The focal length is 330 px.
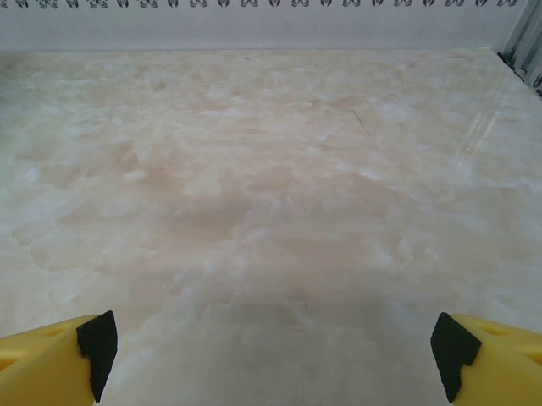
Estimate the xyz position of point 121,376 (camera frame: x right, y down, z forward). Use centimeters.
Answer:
(-7.1, 8.1, 15.7)

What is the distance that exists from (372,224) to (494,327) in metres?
0.138

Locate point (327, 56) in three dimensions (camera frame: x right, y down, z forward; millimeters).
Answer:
(64, -171, 376)

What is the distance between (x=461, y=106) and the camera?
308 millimetres

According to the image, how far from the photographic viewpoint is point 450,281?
0.620 ft

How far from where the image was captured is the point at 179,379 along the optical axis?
0.156 meters

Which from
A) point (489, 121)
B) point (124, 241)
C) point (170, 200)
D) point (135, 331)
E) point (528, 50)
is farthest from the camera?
point (528, 50)

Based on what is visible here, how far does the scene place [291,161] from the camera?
258 mm

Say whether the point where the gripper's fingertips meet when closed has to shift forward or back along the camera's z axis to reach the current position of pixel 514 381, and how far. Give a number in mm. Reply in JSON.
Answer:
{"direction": "back", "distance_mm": 29}

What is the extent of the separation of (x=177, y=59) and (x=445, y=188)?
309 millimetres

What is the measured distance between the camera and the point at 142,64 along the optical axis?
367 mm

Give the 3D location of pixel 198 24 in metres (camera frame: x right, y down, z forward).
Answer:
(-0.086, -0.216, 0.392)

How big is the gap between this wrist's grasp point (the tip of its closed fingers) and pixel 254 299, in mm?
92

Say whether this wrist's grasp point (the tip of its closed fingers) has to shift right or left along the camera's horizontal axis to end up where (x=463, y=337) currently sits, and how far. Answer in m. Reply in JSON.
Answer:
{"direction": "right", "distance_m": 0.046}

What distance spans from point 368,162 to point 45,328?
0.228m

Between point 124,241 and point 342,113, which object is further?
point 342,113

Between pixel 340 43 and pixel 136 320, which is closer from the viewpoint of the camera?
pixel 136 320

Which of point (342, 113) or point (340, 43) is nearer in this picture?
point (342, 113)

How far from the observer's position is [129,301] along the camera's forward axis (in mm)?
183

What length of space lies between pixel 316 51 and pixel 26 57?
336 millimetres

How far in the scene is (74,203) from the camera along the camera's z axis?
23.1cm

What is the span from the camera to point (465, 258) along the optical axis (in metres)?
0.199

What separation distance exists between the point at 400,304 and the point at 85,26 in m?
0.450

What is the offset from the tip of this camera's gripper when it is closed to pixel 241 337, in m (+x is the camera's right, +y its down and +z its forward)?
(-0.016, 0.032, 0.076)

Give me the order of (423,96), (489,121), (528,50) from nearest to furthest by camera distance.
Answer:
1. (489,121)
2. (423,96)
3. (528,50)

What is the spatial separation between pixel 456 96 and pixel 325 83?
127 mm

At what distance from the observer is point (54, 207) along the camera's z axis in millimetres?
228
